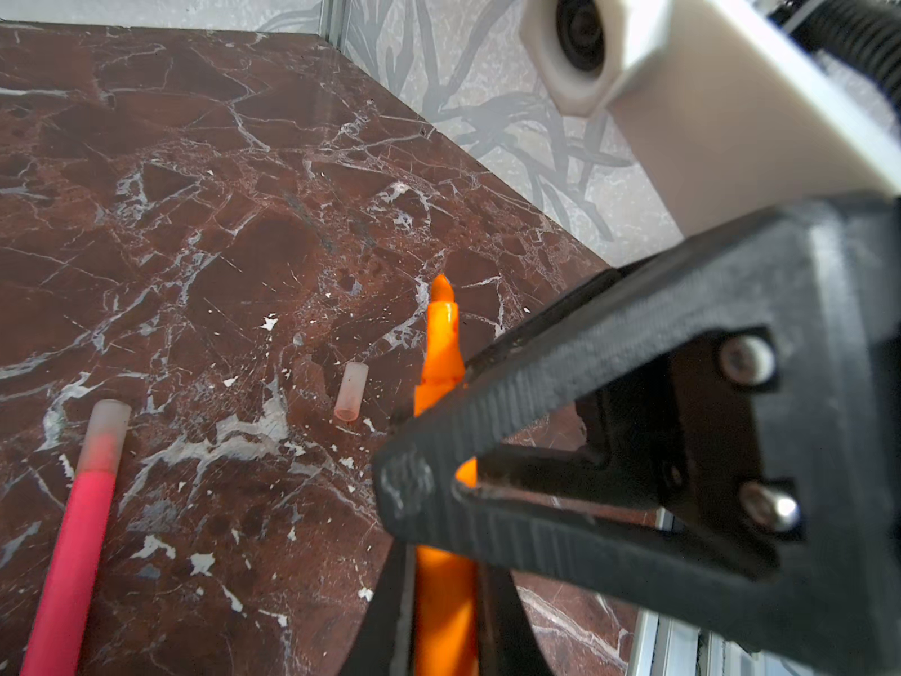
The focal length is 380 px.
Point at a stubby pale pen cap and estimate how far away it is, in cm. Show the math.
Position in the image: (351, 390)
Endpoints: (343, 421), (358, 362)
Apparent size = √((358 − 343)² + (421 − 362)²) = 61 px
Physical size ≈ 4.2 cm
Depth = focal length × physical size ÷ apparent size = 380 × 4.2 ÷ 61 = 26.2 cm
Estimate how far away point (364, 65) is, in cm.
67.3
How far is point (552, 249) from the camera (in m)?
0.488
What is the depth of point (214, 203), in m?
0.317
